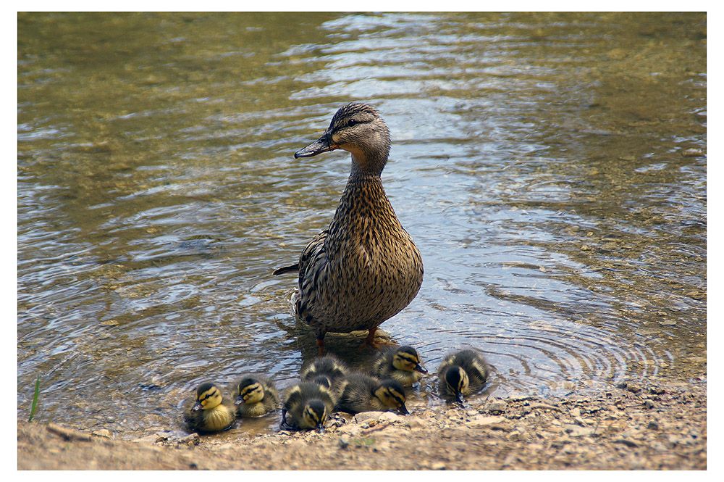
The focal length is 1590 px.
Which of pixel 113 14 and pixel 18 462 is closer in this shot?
pixel 18 462

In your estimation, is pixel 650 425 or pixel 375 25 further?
pixel 375 25

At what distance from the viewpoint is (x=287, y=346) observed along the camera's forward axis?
11.9 metres

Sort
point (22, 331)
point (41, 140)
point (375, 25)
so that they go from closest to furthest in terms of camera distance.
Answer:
point (22, 331)
point (41, 140)
point (375, 25)

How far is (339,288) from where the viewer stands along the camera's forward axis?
10695 mm

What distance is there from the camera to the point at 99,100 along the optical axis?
76.4 feet

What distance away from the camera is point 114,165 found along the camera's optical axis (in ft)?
62.3

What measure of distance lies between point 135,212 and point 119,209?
218mm

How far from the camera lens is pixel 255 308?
42.5 feet

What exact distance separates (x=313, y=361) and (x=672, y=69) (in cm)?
1397

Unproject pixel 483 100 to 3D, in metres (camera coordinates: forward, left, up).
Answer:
(22.42, -1.72, 1.98)

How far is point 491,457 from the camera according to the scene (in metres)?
7.84

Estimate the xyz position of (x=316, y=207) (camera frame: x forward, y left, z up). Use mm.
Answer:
(16594, 471, 347)

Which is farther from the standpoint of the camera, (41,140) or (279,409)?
(41,140)

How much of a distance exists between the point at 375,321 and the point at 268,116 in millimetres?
11087

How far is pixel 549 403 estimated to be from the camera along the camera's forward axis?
9.55 meters

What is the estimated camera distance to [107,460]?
7.62m

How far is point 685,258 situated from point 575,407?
4432mm

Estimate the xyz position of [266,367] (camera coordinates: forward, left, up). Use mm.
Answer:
(11289, 675, -898)

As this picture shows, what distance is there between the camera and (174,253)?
14.8m

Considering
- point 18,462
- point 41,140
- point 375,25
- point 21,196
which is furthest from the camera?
point 375,25

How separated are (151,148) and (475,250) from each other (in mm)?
6700

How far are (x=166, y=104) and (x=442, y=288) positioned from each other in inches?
420
